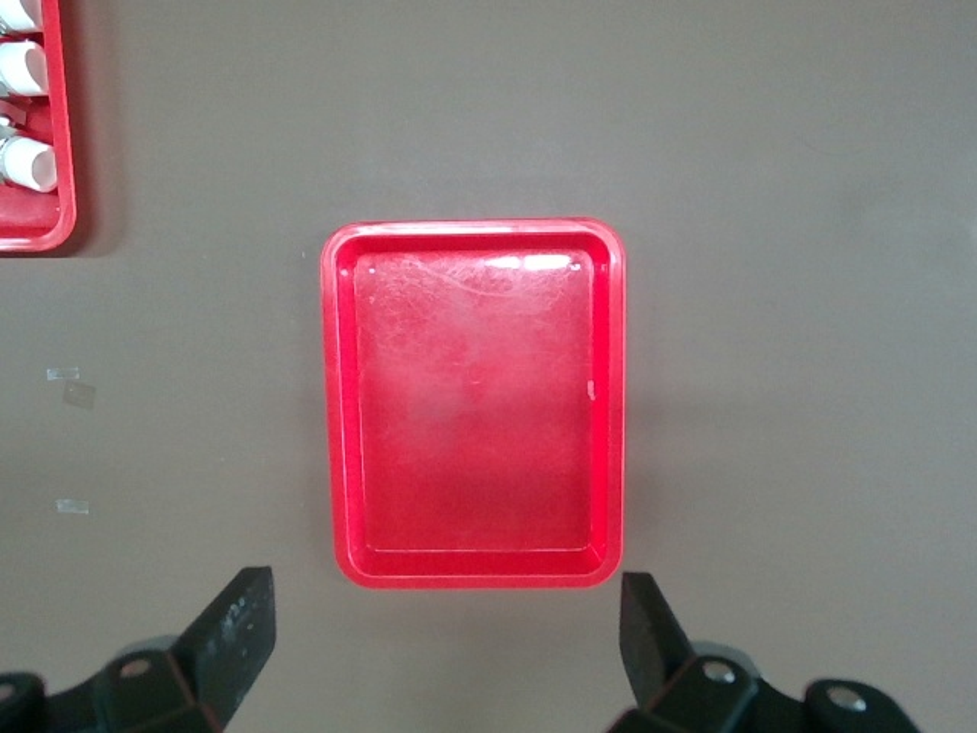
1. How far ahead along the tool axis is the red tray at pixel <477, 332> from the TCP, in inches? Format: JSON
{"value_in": 15.4}
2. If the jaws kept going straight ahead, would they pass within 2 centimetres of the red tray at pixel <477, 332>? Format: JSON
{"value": false}
